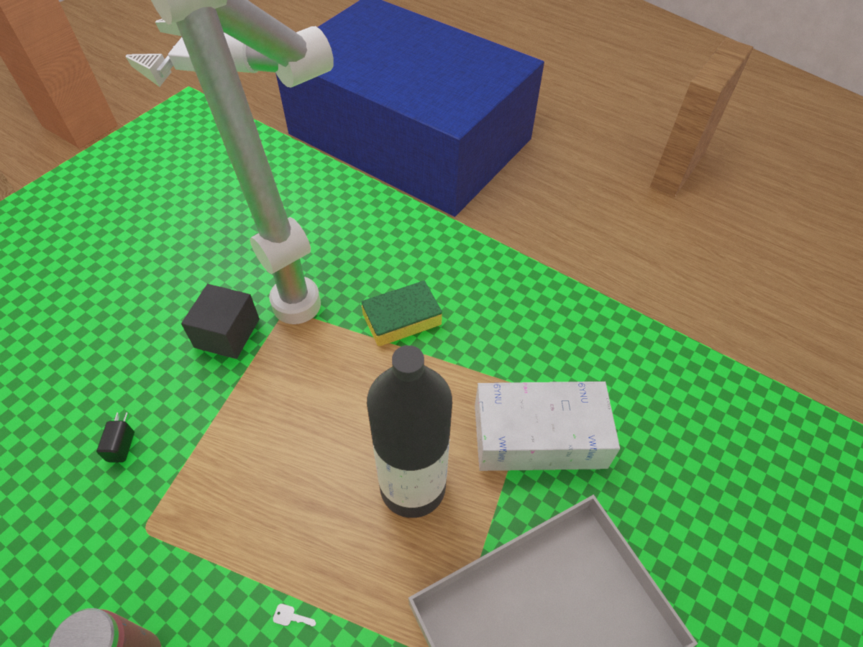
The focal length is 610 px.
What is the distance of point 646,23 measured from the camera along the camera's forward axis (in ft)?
10.701

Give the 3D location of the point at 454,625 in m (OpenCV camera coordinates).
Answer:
(0.026, 0.352, 0.713)

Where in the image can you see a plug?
(116, 440)

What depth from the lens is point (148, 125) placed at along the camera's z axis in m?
1.260

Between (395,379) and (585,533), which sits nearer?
(395,379)

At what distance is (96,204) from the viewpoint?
3.682 ft

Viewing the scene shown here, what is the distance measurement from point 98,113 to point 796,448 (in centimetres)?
280.0

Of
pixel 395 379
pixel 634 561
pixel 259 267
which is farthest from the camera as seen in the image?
pixel 259 267

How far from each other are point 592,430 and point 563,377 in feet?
0.449

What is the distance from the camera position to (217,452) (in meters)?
0.840

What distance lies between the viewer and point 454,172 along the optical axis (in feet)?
7.259

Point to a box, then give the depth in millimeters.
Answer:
(544, 426), 795 millimeters

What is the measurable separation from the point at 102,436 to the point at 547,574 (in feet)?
1.974

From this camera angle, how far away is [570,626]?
71.4cm

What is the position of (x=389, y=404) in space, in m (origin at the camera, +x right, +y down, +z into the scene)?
(-0.040, 0.078, 0.590)

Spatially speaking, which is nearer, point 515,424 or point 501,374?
point 515,424

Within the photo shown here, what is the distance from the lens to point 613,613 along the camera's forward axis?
72.3 cm

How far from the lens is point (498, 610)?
723mm

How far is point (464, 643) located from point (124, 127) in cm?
115.6
